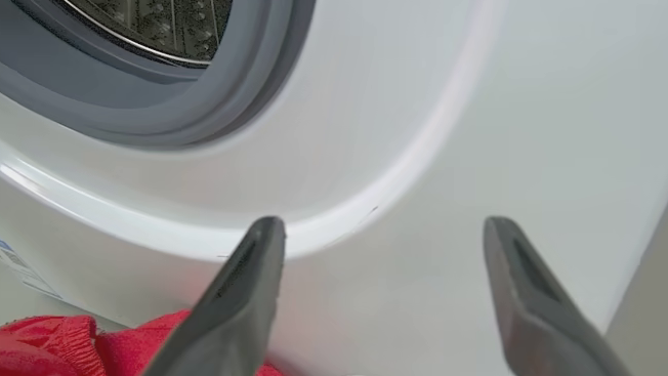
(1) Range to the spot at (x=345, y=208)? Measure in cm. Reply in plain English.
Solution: Along the camera's viewing axis, the spot at (x=345, y=208) is 26.7 cm out.
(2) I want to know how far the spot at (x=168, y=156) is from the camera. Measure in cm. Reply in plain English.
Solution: Measured from the camera, the spot at (x=168, y=156) is 32.6 cm away.
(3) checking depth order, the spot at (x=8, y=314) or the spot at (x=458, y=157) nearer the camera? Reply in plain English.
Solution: In the comparison between the spot at (x=8, y=314) and the spot at (x=458, y=157), the closer to the camera is the spot at (x=458, y=157).
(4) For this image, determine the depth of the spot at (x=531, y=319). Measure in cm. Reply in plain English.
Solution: In this image, the depth of the spot at (x=531, y=319) is roughly 7.9 cm.
